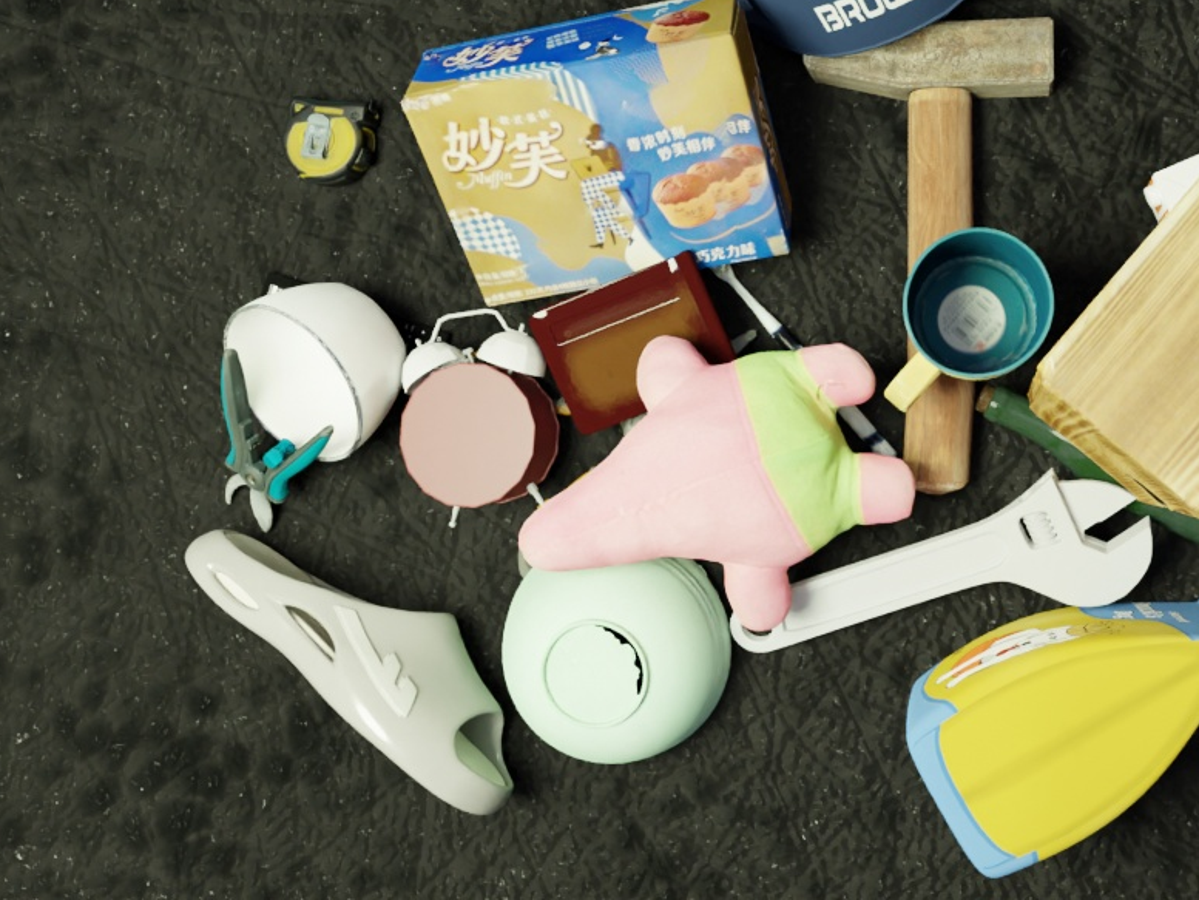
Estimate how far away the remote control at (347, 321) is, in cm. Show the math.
Opposite edges: (269, 287), (407, 356)
True size parallel to the image plane ≈ 10.6 cm
Size in the image = √((407 − 269)² + (356 − 287)²) = 154 px
Focal length ≈ 1420 px
Distance = focal length × true size / size in the image = 1420 × 10.6 / 154 = 97.7 cm
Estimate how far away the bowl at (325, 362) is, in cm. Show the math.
Opposite edges: (223, 347), (406, 347)
True size parallel to the image plane ≈ 12.0 cm
Size in the image = 406 − 223 = 183 px
Distance = focal length × true size / size in the image = 1420 × 12.0 / 183 = 93.1 cm
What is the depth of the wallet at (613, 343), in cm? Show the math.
Opposite edges: (551, 376), (714, 307)
True size parallel to the image plane ≈ 11.3 cm
Size in the image = √((714 − 551)² + (376 − 307)²) = 177 px
Distance = focal length × true size / size in the image = 1420 × 11.3 / 177 = 90.7 cm
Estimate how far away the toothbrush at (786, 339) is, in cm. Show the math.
Opposite edges: (715, 267), (889, 456)
True size parallel to the image plane ≈ 16.7 cm
Size in the image = √((889 − 715)² + (456 − 267)²) = 257 px
Distance = focal length × true size / size in the image = 1420 × 16.7 / 257 = 92.3 cm
